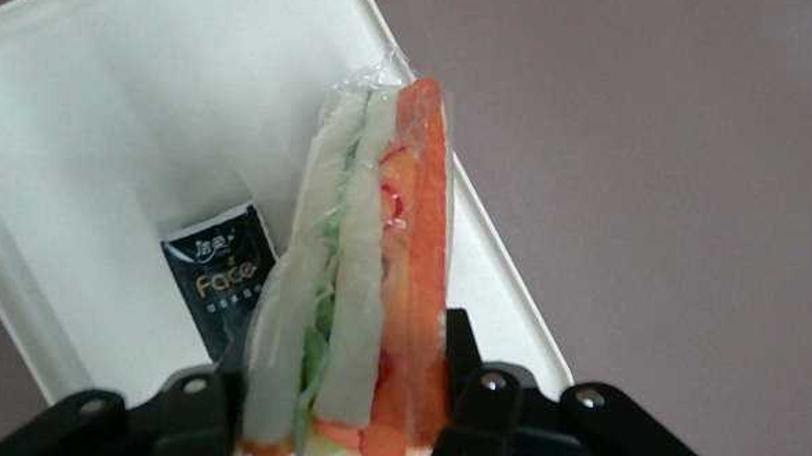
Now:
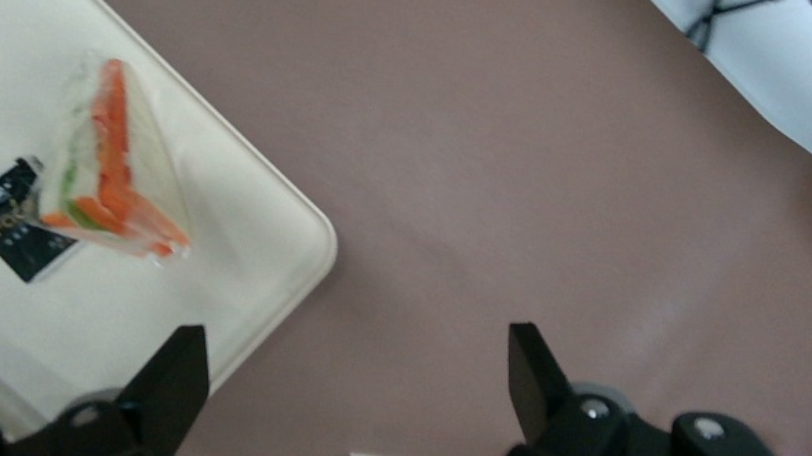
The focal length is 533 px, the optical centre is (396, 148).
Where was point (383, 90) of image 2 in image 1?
[669, 235]
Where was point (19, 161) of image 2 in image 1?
[249, 210]
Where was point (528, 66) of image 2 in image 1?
out of view
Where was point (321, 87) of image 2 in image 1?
[602, 211]
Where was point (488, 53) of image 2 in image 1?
[795, 225]
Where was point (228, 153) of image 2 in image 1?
[476, 261]
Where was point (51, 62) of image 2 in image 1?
[307, 91]
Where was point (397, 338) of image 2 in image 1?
out of view
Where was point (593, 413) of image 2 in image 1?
on the gripper
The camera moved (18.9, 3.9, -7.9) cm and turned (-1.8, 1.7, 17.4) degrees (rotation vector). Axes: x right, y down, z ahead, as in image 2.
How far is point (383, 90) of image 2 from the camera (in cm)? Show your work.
In image 1: (669, 235)
Lens distortion: small
Corrected for the turn = (669, 235) rotated by (1.8, -1.7, -17.4) degrees = (660, 135)
Disparity in x = 660 - 383 = 277 px
Pixels from centre = 660 - 396 = 264 px
Depth = (focal length * move right - pixels from centre * move ahead) / disparity = (533 * 18.9 - 264 * (-7.9)) / 277 = (10073.7 - (-2085.6)) / 277 = 12159.3 / 277 = 43.9 cm
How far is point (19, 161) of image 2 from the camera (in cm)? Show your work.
In image 1: (249, 210)
Lens distortion: small
Corrected for the turn = (249, 210) rotated by (1.8, -1.7, -17.4) degrees = (256, 237)
Disparity in x = 256 - 19 = 237 px
Pixels from centre = 256 - 396 = -140 px
Depth = (focal length * move right - pixels from centre * move ahead) / disparity = (533 * 18.9 - (-140) * (-7.9)) / 237 = (10073.7 - 1106) / 237 = 8967.7 / 237 = 37.8 cm
